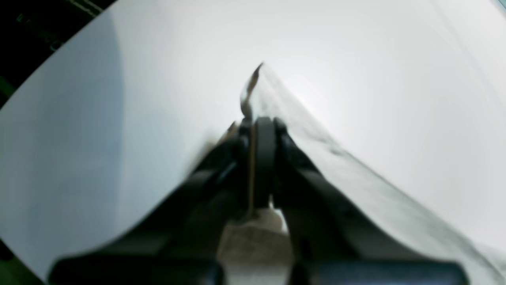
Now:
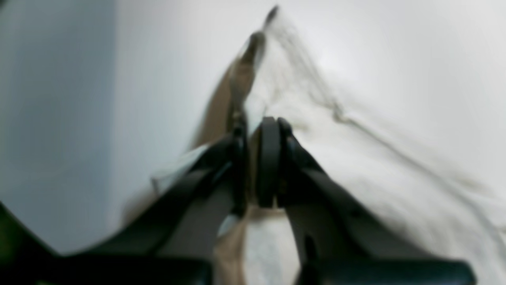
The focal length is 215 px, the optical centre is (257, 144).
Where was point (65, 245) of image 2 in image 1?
out of view
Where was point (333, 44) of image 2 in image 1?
[306, 99]
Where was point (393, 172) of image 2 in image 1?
[371, 207]
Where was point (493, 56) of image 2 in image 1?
[451, 92]
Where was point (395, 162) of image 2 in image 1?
[372, 198]
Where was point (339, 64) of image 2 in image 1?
[313, 115]
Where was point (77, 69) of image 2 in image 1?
[91, 141]
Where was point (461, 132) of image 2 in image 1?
[431, 163]
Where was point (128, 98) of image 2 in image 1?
[133, 162]
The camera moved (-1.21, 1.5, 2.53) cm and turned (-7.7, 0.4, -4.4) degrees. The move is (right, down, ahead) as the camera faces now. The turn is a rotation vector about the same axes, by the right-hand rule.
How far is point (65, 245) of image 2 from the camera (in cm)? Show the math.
Same point in image 1: out of view, so can't triangulate
Depth by eye ~ 12.9 cm
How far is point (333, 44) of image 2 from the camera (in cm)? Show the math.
Same point in image 1: (306, 99)
Lens distortion: small
With the camera's turn undone = (306, 99) rotated by (7.7, -0.4, 4.4) degrees = (311, 72)
Parallax in y = 72 - 44 = 28 px
Pixels from centre = 72 - 144 = -72 px
Depth = (focal length * move down - pixels from centre * move ahead) / parallax = (215 * 1.5 - (-72) * 2.53) / 28 = (322.5 - (-182.16)) / 28 = 504.66 / 28 = 18.0 cm
